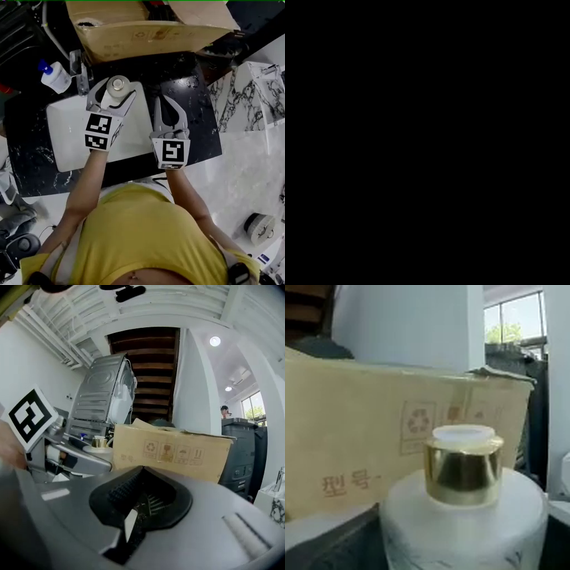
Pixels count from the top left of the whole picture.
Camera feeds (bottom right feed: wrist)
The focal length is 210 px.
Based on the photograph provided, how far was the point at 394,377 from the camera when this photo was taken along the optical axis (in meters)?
0.23

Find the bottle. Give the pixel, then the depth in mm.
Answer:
(463, 554), 50 mm

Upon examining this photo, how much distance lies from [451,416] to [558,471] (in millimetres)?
1306

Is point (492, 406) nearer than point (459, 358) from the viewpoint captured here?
Yes

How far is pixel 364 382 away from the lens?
216 mm

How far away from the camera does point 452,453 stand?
0.06 metres

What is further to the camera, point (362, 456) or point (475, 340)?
point (475, 340)

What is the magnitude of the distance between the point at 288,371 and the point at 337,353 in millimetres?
1010

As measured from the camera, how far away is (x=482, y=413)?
0.35 metres

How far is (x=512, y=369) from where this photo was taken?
1056 mm

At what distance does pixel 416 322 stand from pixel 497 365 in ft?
1.46

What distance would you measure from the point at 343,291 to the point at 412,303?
50.10 inches

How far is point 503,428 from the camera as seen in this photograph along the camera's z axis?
1.367 feet

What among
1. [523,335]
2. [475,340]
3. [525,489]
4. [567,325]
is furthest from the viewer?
[523,335]

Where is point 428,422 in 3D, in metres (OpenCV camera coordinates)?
(0.002, -0.007, 0.281)

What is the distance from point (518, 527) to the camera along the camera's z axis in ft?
0.18

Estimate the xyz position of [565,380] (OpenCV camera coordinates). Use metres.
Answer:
(0.877, -0.291, 1.130)

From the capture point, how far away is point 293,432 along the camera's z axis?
190mm
